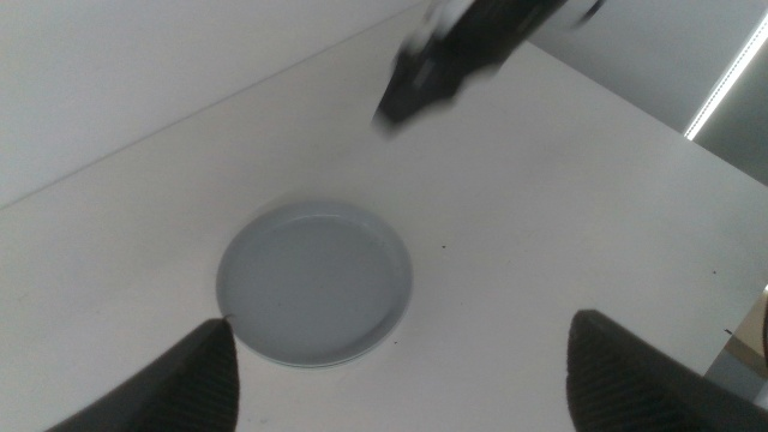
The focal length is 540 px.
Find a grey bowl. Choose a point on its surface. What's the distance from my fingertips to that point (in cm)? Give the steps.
Where the fingertips would meet: pixel (407, 349), depth ≈ 11.9 cm
Grey bowl: pixel (313, 282), depth ≈ 54.5 cm
Forward = object depth - fingertip depth = 54.5 - 11.9 = 42.6 cm
Right of the fingertips ≈ -8.0 cm
Down from the fingertips ≈ 3.6 cm
Distance = √(forward² + right² + down²) = √(42.6² + (-8.0)² + 3.6²) = 43.5 cm
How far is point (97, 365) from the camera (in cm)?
48.6
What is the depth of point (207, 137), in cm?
66.5
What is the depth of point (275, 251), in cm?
56.6
